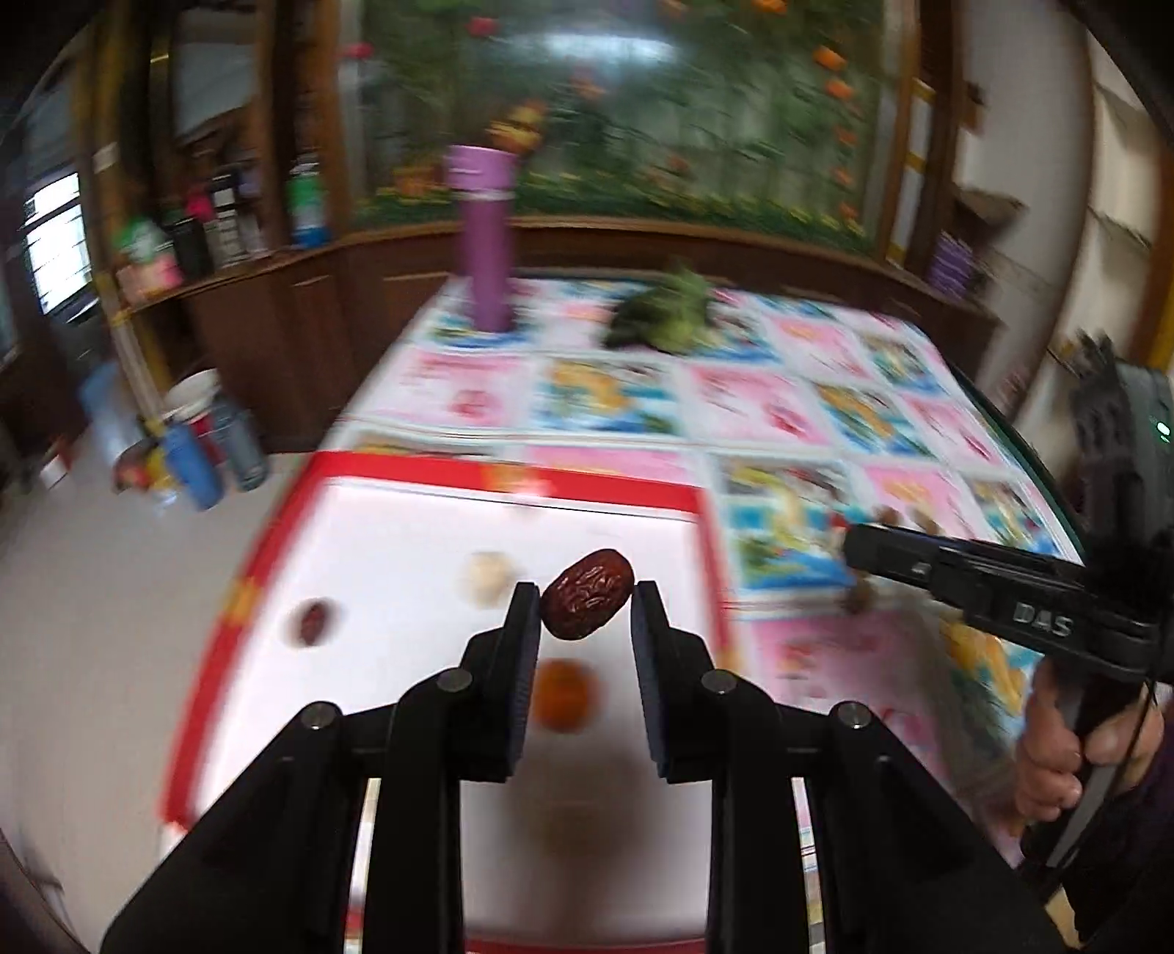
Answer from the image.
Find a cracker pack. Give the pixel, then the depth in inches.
no cracker pack in view
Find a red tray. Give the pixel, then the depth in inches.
(507, 474), 10.7 inches
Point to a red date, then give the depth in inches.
(588, 593), 4.4 inches
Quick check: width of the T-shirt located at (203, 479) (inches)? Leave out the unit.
not in the image
